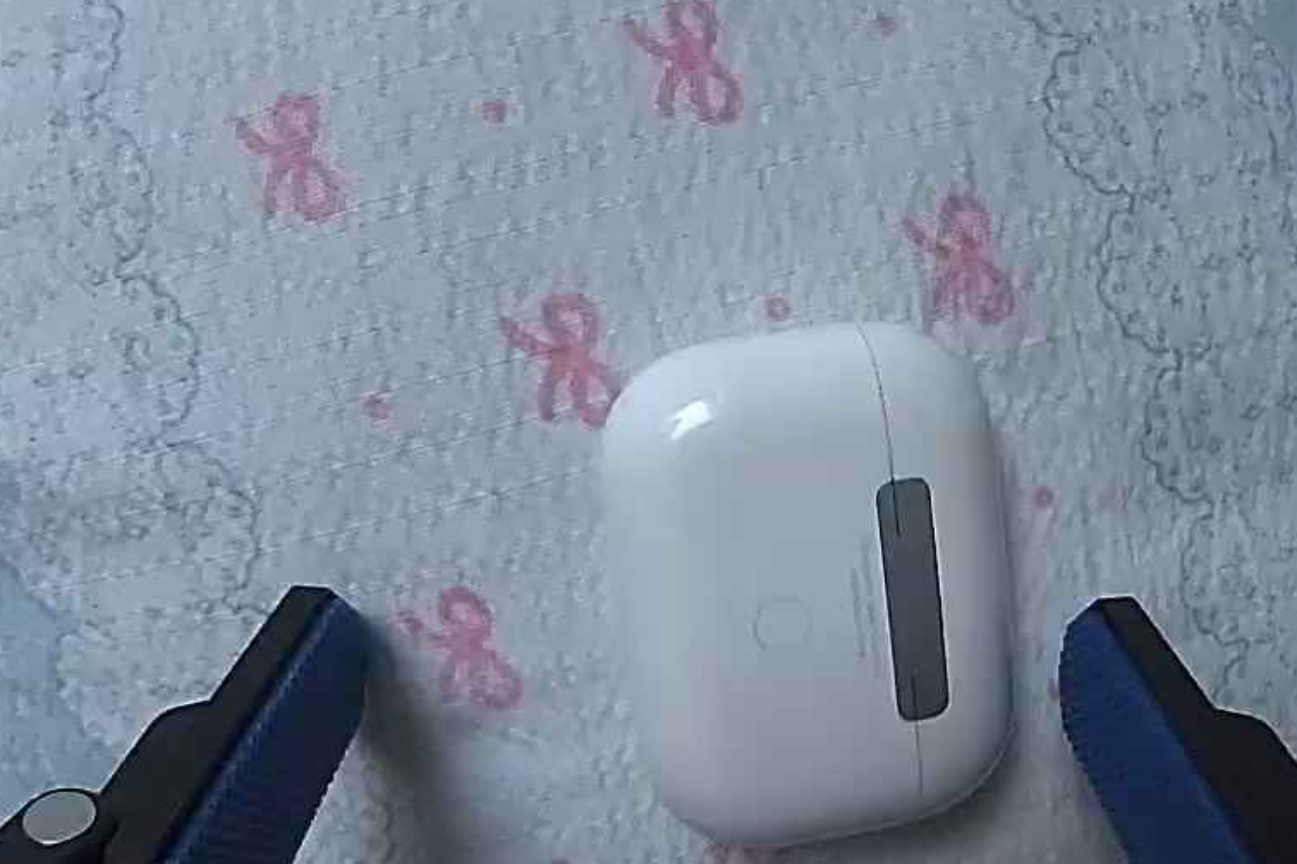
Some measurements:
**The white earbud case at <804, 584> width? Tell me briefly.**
For the white earbud case at <804, 584>, the width is 1.7 inches.

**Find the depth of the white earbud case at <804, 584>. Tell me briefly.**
Looking through the camera, the white earbud case at <804, 584> is about 4.3 inches away.

